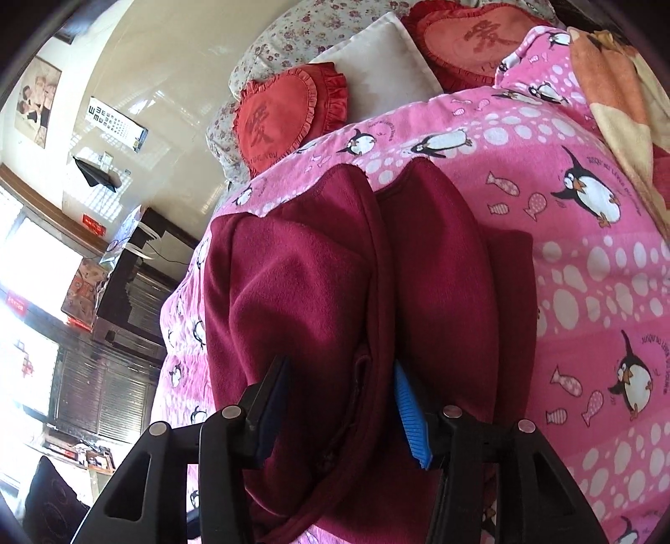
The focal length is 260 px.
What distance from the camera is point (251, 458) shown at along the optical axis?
6.1cm

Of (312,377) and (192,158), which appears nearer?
(312,377)

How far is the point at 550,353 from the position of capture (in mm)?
101

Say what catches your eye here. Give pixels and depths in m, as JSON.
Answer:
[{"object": "red garment", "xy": [302, 293], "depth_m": 0.119}]

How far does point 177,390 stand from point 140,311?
220.1 centimetres

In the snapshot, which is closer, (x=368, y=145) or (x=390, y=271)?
(x=390, y=271)

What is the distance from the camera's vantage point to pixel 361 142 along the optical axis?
0.841ft

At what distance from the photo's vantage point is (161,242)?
1545mm

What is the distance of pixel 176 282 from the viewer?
2213 mm

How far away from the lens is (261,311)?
12.5cm

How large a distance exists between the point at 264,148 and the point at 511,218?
2.079 feet

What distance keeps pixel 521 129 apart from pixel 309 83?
0.509 m

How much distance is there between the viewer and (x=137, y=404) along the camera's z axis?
1711 mm

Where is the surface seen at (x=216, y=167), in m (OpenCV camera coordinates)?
(-0.674, -0.726, 1.201)

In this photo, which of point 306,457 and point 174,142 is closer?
point 306,457

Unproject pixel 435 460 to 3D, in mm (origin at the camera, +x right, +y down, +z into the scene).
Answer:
(29, 47, 60)

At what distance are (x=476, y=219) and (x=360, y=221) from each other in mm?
81

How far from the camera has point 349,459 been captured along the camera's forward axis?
96 mm
